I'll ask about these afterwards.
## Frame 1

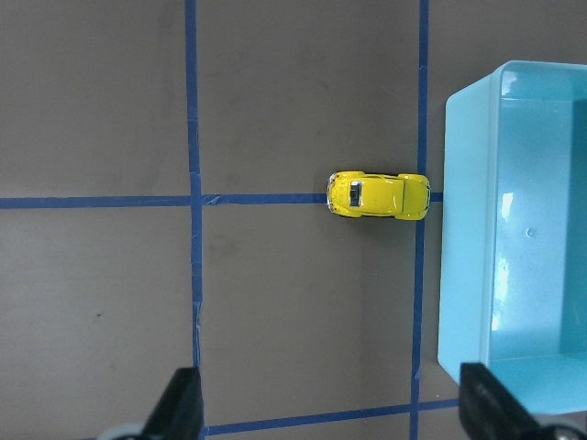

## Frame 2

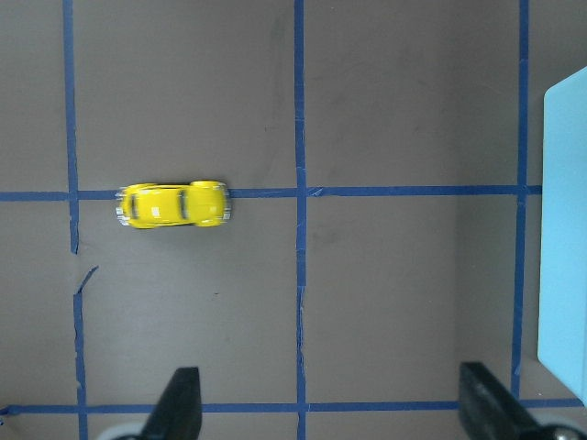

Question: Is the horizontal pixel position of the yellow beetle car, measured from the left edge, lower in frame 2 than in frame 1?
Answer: Yes

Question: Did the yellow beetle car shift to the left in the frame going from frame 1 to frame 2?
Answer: Yes

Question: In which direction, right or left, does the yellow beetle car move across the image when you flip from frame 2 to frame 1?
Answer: Right

